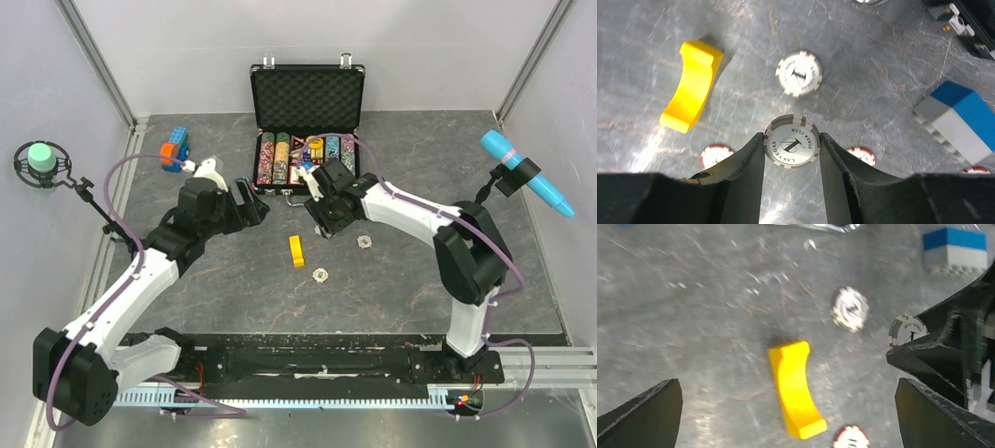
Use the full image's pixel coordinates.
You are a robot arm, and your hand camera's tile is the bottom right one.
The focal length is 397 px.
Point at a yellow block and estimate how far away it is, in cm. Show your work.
Location: (796, 390)
Endpoints: (787, 344), (807, 438)
Size in pixels = sqrt((807 - 787)**2 + (438 - 344)**2) = 96 px
Actual size ~ 7.8 cm
Depth = focal length * actual size / size in pixels = 397 * 7.8 / 96 = 32.3 cm
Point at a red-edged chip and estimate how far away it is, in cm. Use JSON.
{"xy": [852, 446], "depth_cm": 36.8}
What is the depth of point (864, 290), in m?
0.39
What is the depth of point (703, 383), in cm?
30.4
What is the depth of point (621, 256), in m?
0.28
